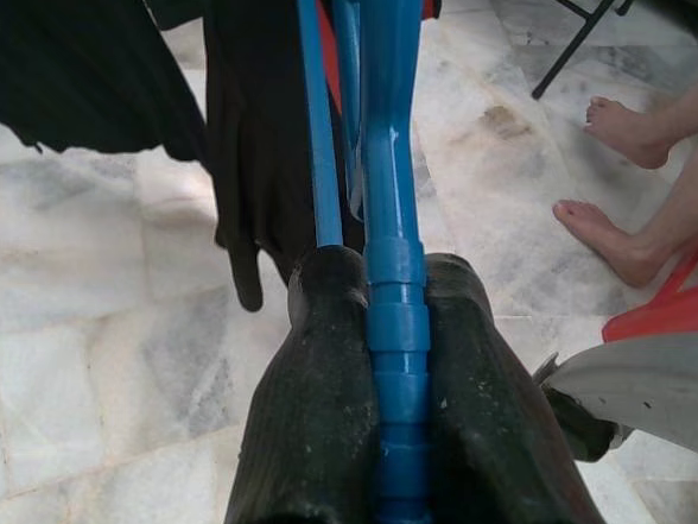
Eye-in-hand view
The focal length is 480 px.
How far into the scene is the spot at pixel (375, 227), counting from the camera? Approximately 7.4 cm
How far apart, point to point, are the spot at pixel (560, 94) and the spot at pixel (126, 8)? Approximately 98.4 cm
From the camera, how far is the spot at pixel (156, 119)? Approximately 63.9 cm
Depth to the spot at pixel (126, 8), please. Approximately 48.2 cm
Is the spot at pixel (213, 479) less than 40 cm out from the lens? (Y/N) N
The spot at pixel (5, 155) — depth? Approximately 93.5 cm
